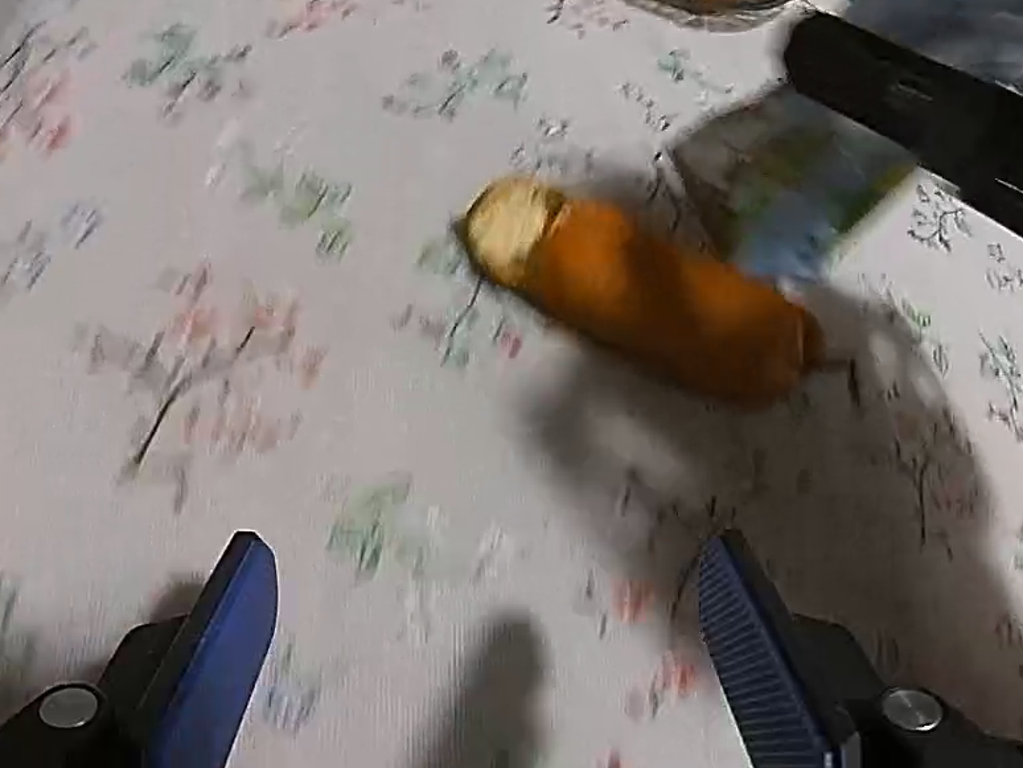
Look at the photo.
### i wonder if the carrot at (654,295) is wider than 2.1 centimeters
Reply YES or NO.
YES.

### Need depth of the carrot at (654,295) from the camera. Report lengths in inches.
The carrot at (654,295) sits about 8 inches away.

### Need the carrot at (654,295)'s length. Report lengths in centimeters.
Roughly 10 centimeters.

